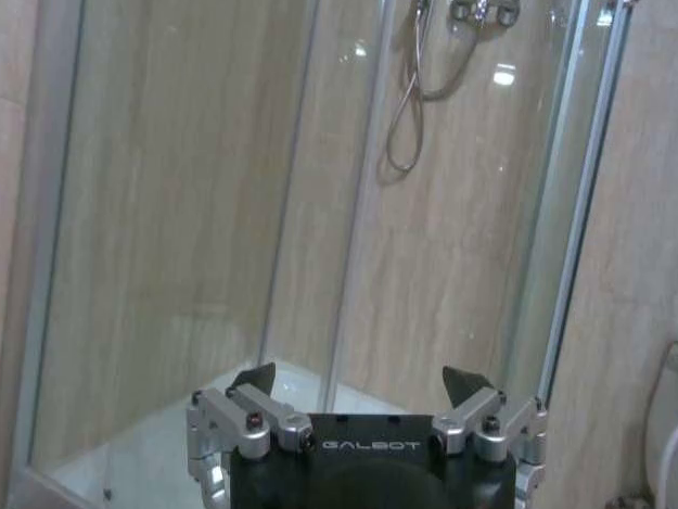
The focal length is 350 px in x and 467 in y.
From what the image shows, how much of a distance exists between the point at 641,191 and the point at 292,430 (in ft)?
4.35

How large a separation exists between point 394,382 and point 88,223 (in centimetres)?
95.8

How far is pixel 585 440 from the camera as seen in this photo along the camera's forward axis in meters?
1.08

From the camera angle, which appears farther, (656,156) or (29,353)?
(656,156)

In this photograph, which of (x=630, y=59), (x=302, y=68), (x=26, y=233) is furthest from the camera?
(x=630, y=59)

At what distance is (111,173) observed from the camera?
0.54 m

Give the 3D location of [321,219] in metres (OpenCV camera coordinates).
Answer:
(-0.023, -0.036, 0.482)

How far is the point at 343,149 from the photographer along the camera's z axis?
0.48 m

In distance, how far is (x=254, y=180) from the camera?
0.49 m

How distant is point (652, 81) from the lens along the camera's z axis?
3.453 feet

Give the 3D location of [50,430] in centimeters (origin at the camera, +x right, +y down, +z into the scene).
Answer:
(-46.0, 21.1, 56.6)

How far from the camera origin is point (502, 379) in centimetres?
113.6

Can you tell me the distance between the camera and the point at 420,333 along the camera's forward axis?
1.20m

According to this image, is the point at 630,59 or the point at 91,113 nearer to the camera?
the point at 91,113

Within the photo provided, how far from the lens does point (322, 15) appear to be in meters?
0.46

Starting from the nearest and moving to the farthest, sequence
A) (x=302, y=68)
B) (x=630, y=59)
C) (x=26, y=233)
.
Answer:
(x=302, y=68)
(x=26, y=233)
(x=630, y=59)

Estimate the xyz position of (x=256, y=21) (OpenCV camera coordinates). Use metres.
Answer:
(-0.113, -0.241, 0.489)

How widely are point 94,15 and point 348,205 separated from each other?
1.433 feet

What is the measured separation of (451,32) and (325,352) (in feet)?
3.42

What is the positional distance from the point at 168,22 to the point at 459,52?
968 mm

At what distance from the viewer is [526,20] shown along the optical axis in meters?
1.14

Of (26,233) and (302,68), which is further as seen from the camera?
(26,233)

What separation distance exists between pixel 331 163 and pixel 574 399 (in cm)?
106.3
